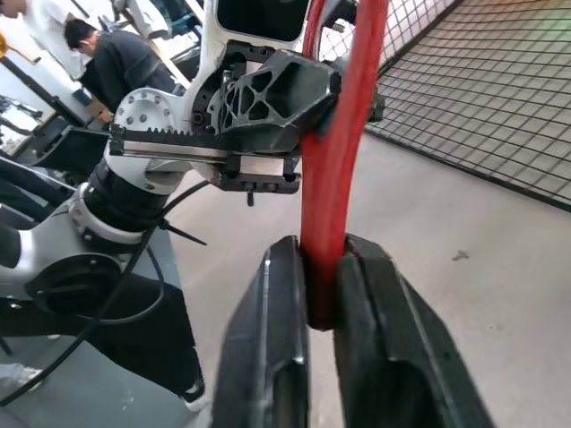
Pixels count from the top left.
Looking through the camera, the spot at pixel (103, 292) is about 29 cm away.
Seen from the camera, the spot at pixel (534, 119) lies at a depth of 23 cm.
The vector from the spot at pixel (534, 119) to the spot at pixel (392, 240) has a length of 12 cm.
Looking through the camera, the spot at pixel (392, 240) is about 24 cm away.
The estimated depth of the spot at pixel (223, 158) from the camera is 14 cm.
